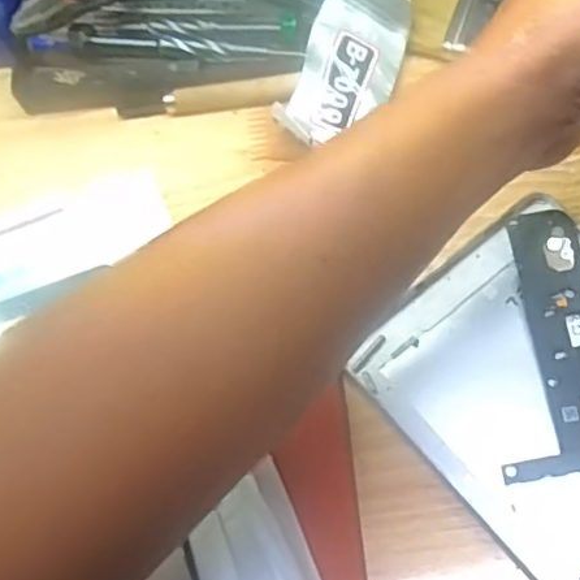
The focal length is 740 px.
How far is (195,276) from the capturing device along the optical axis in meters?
0.20

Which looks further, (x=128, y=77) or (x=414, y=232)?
(x=128, y=77)

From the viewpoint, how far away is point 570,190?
1.079 ft

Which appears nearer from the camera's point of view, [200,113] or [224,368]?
[224,368]

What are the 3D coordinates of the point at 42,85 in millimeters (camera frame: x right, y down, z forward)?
(-116, -99, 398)

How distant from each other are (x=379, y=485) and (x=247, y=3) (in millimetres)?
255

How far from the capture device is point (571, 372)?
0.29 m

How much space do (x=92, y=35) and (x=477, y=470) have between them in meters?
0.28

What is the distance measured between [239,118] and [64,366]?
9.03 inches

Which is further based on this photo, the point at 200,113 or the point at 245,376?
the point at 200,113

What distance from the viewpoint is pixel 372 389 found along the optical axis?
30.5 centimetres

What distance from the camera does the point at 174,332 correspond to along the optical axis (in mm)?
193

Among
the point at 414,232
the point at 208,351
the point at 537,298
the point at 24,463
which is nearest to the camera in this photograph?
the point at 24,463

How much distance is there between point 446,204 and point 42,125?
248 millimetres

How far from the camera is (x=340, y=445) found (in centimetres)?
29.8

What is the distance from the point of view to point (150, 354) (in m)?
0.19

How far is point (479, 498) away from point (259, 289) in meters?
0.14

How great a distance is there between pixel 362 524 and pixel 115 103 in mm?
239

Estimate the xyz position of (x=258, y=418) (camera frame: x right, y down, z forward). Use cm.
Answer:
(-0.8, 3.8, 21.8)

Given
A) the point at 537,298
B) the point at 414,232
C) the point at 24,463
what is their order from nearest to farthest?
the point at 24,463 < the point at 414,232 < the point at 537,298

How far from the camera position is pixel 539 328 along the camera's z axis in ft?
0.99

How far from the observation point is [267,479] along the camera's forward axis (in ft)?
0.93

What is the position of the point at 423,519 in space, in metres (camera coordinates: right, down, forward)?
(0.053, 0.092, 0.283)
